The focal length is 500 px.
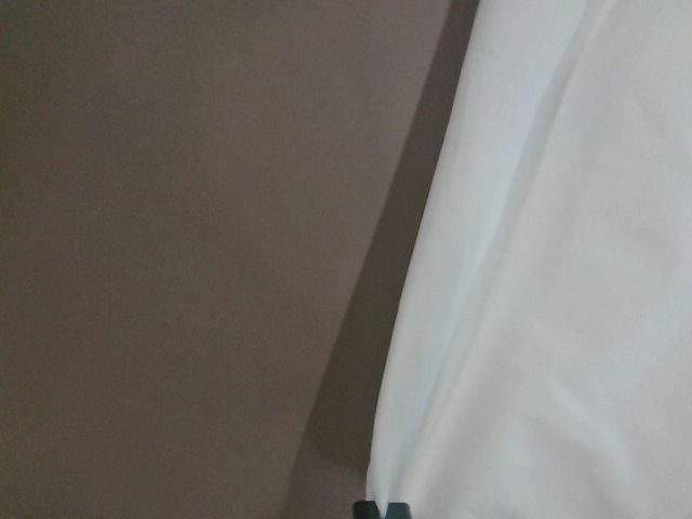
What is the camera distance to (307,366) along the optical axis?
7.16 inches

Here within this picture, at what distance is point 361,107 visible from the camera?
0.610 ft

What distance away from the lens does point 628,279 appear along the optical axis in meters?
0.193

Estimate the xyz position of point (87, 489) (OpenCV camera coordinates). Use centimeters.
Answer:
(-9.0, 7.9, 17.3)

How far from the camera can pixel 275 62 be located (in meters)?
0.183

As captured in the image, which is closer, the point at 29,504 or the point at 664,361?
the point at 29,504

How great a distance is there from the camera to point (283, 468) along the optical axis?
0.591 feet

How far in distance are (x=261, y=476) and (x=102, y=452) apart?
0.182 feet

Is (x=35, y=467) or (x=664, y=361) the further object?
(x=664, y=361)

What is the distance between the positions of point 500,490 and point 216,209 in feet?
0.474

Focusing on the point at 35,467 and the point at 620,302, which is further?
the point at 620,302

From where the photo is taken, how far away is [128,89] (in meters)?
0.178

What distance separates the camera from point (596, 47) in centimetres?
19.4

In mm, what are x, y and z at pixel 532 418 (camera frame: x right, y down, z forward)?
(69, 58, 186)

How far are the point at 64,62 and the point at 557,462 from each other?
23.0cm

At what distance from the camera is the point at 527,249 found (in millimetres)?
189

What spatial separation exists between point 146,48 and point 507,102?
134 millimetres

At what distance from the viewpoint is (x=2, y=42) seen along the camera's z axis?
17.5 centimetres

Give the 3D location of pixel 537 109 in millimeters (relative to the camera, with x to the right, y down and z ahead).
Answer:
(73, -58, 191)

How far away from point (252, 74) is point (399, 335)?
0.107 meters

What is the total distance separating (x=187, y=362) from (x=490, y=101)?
14.7 cm
